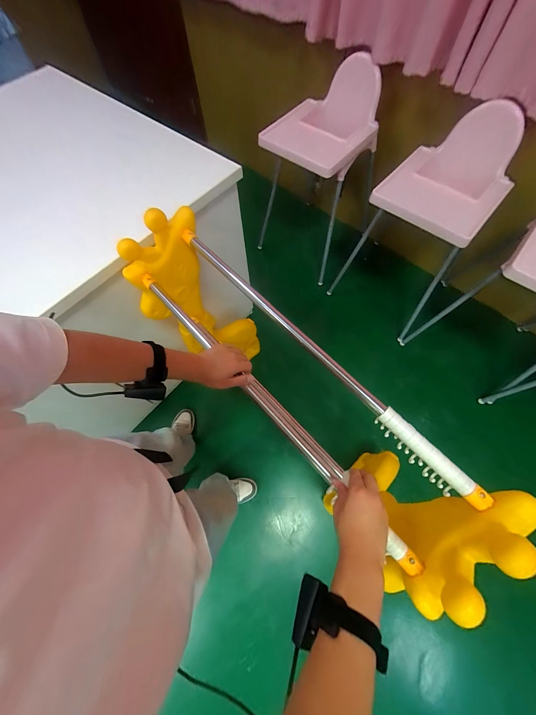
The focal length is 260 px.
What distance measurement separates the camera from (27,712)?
0.464 ft

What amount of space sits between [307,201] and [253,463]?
1899mm

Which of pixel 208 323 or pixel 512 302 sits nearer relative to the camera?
pixel 208 323

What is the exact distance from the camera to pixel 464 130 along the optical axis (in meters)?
1.14

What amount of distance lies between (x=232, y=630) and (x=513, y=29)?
2530 mm

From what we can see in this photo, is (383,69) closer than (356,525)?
No

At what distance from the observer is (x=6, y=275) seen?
1471 mm

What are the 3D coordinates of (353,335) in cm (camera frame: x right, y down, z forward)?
(65.3, -16.6, 197.8)

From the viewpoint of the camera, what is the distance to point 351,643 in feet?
0.89

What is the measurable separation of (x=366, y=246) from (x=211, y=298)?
1.14 meters

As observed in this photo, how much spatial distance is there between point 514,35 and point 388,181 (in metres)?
0.58

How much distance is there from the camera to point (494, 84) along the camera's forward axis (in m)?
1.06

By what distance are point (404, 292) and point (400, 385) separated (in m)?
0.64

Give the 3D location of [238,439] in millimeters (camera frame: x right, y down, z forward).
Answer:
(-163, 457, 1441)

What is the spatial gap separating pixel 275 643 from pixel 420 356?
170.9cm

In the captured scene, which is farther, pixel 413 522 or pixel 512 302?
pixel 512 302

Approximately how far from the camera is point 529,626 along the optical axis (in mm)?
1351

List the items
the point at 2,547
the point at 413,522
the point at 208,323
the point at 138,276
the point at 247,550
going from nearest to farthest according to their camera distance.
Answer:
the point at 2,547 < the point at 413,522 < the point at 138,276 < the point at 208,323 < the point at 247,550

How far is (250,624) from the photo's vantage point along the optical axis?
1080 mm

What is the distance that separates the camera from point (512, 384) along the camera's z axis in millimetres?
1296

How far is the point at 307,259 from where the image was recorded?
1.95m

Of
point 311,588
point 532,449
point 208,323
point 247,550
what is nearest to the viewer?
point 311,588

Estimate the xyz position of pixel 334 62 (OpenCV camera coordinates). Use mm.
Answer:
(346, -1524, 1341)
